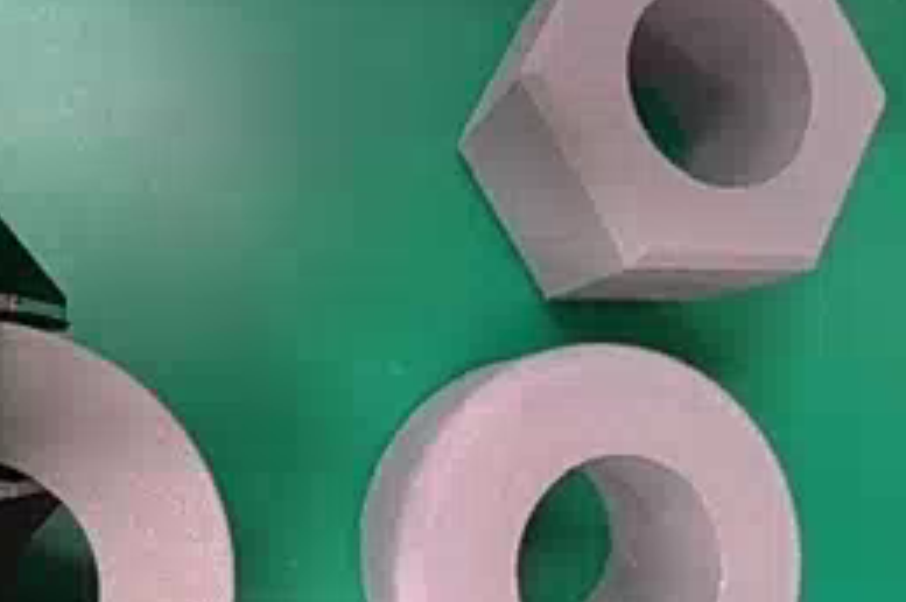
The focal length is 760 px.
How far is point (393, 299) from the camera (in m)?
0.212
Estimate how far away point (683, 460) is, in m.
0.173
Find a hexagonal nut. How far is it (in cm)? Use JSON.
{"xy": [638, 169], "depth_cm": 17.2}
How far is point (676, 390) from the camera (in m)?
0.174
